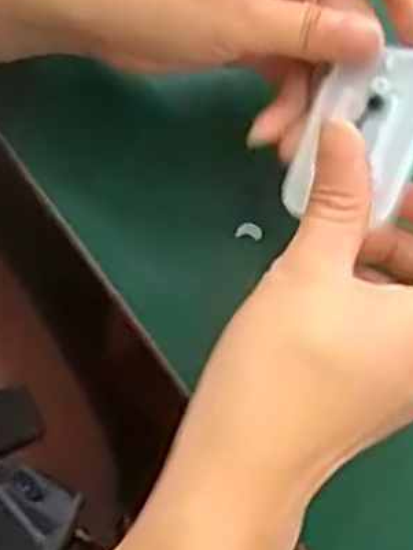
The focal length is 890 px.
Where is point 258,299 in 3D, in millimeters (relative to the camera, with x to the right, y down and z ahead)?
(16, 7, 268)

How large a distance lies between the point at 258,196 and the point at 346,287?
95mm

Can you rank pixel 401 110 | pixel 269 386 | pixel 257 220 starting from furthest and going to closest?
pixel 257 220 > pixel 401 110 > pixel 269 386

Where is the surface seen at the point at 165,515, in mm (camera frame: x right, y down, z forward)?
(-11, 67, 267)

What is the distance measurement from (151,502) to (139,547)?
13 millimetres

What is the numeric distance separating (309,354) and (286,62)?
0.130 m

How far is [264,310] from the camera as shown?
26.6 cm

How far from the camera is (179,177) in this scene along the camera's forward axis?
36.7 centimetres

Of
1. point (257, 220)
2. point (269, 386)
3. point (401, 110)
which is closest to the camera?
point (269, 386)

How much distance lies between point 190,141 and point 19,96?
0.078 m

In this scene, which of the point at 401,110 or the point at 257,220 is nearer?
the point at 401,110

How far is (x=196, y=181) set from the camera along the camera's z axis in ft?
1.195

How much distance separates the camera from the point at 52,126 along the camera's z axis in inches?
14.91

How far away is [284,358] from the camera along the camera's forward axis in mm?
259

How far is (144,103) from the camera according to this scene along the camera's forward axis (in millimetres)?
372

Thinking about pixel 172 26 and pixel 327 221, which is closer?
pixel 327 221

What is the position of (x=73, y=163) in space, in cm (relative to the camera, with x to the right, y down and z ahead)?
(-5.6, -4.7, 37.6)

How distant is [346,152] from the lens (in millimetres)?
274

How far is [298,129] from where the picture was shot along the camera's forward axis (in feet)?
1.056

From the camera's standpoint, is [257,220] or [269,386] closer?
[269,386]

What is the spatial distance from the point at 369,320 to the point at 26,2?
168mm

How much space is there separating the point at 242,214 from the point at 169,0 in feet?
0.314

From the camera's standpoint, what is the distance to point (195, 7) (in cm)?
29.7
